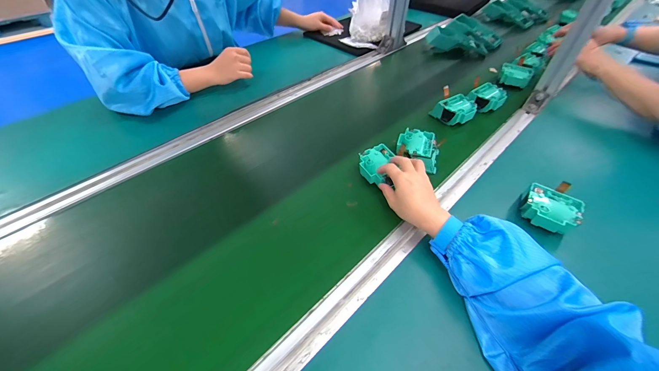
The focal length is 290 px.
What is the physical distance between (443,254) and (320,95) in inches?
23.87

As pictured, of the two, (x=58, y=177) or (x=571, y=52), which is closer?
(x=571, y=52)

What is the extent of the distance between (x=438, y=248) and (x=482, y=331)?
0.352ft

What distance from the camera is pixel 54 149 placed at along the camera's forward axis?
77.2 cm

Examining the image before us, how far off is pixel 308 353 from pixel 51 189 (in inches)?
34.67

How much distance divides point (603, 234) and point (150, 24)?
1.337 m

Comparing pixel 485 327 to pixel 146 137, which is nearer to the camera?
pixel 485 327

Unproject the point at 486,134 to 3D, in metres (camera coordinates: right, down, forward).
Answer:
(0.369, -0.120, 0.695)

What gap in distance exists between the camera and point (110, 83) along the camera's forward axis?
0.598m

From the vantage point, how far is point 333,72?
0.814m

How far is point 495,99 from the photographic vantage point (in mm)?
677

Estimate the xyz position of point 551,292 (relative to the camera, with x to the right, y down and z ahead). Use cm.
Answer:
(24.5, 11.8, 32.6)

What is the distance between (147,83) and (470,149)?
29.34 inches

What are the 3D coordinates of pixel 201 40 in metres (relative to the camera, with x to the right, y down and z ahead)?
(-0.332, -0.376, 0.767)

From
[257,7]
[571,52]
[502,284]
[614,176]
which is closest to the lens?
[502,284]

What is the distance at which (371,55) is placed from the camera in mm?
927

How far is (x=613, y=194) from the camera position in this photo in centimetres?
77.9

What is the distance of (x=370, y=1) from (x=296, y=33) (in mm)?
257

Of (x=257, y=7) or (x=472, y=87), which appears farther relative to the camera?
(x=257, y=7)

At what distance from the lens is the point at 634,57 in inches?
34.69

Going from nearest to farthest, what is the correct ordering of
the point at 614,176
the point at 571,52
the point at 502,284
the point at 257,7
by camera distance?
the point at 502,284
the point at 571,52
the point at 614,176
the point at 257,7

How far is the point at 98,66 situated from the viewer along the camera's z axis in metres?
0.589

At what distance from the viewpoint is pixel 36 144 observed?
751mm
